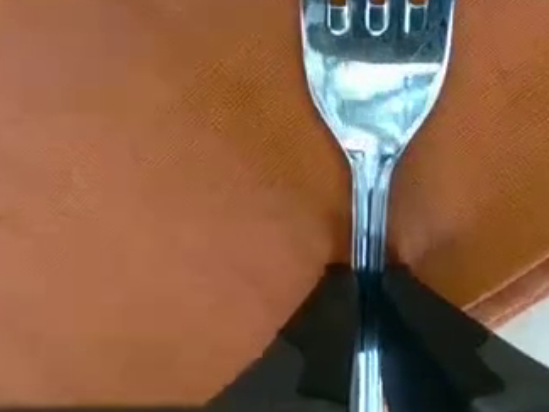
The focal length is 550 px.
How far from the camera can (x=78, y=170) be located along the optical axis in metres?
0.12

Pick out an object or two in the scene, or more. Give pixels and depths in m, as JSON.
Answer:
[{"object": "brown cloth napkin", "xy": [80, 185], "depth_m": 0.116}, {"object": "silver fork", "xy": [366, 50], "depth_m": 0.101}]

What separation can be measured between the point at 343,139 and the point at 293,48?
2.0cm

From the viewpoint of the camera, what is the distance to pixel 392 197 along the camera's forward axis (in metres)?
0.11

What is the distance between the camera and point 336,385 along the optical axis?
0.06 m

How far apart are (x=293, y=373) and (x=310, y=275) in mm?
47

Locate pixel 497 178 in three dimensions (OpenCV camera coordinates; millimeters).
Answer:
(44, -5, 105)

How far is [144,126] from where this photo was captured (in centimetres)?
11.2

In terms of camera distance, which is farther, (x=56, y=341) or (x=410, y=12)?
(x=56, y=341)

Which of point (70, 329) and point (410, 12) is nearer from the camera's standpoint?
point (410, 12)

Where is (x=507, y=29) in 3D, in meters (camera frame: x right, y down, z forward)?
(0.044, -0.033, 0.100)

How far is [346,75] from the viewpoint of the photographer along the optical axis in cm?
10.2

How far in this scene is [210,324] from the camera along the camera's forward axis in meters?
0.12

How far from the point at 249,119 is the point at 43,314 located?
0.06 m

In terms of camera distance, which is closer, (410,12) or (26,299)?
(410,12)

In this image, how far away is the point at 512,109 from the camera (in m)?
0.10

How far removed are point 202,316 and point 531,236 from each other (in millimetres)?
69

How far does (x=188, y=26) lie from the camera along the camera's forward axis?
10.7cm
